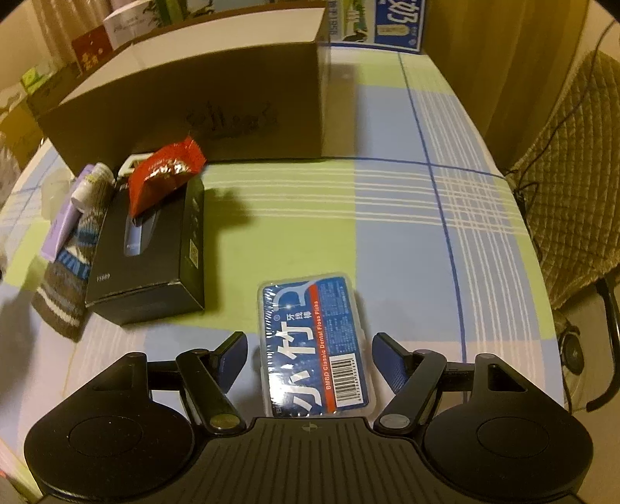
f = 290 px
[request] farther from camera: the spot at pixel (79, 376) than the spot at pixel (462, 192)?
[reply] Nope.
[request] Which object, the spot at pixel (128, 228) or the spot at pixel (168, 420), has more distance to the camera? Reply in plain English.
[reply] I'd go with the spot at pixel (128, 228).
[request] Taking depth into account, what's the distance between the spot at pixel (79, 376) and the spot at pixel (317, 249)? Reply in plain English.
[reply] My estimate is 22.1 cm.
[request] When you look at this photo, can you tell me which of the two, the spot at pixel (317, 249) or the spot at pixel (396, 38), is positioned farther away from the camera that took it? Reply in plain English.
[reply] The spot at pixel (396, 38) lies farther out.
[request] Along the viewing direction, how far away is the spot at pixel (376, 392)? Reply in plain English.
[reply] About 15.9 cm from the camera.
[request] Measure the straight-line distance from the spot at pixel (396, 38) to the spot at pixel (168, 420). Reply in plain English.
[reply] Around 61.1 cm.
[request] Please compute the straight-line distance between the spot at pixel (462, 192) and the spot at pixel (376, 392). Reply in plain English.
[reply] Roughly 19.5 cm.
